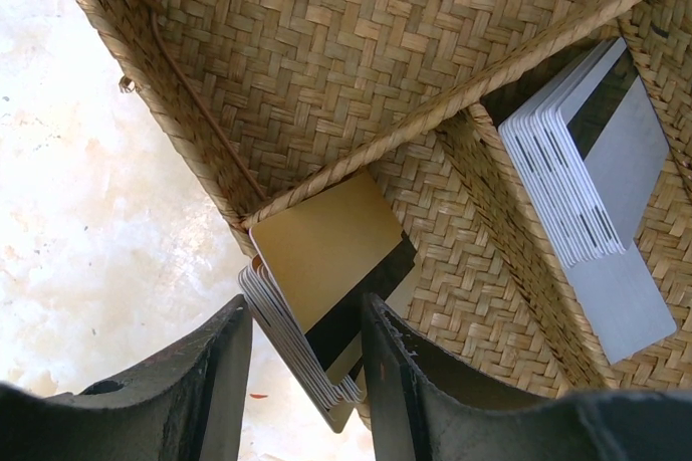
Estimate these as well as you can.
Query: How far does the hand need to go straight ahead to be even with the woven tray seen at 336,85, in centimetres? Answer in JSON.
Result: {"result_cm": 9.0}
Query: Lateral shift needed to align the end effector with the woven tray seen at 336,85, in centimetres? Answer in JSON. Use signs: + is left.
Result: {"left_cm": -1.2}
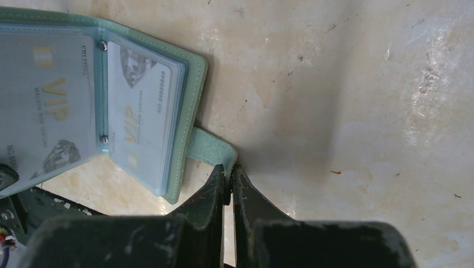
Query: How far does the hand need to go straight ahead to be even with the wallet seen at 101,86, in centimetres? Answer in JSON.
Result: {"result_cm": 4.7}
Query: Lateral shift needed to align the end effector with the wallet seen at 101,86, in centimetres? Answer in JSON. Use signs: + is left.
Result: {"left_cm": 8.6}
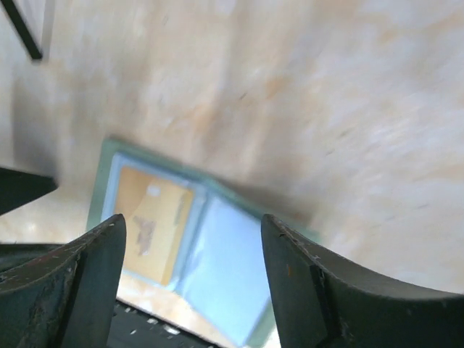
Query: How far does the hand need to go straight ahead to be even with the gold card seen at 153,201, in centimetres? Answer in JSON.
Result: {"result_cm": 4.7}
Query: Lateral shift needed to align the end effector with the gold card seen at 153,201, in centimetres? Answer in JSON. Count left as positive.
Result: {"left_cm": 2.9}
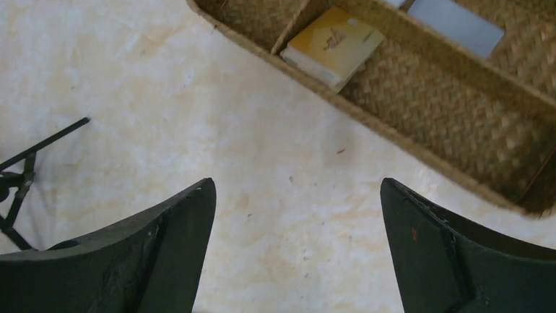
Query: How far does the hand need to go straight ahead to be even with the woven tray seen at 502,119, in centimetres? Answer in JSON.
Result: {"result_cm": 11.8}
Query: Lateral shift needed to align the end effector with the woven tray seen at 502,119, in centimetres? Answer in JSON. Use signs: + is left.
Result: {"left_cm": -18.5}
